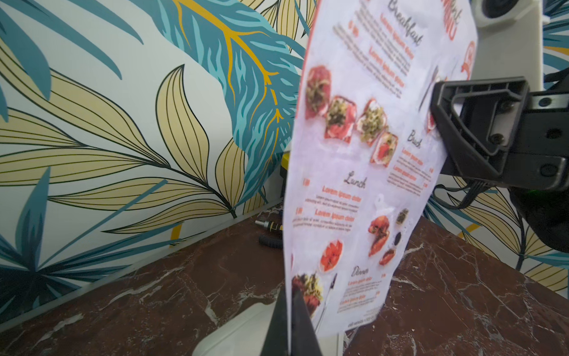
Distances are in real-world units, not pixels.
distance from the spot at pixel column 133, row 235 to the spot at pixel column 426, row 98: 51.1 cm
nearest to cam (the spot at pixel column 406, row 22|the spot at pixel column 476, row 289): The spot at pixel column 406, row 22
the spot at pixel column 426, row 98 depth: 12.1 cm
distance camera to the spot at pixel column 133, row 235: 42.5 cm
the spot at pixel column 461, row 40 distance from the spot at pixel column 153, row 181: 46.5 cm
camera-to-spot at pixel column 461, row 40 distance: 12.5 cm
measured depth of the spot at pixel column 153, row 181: 40.9 cm
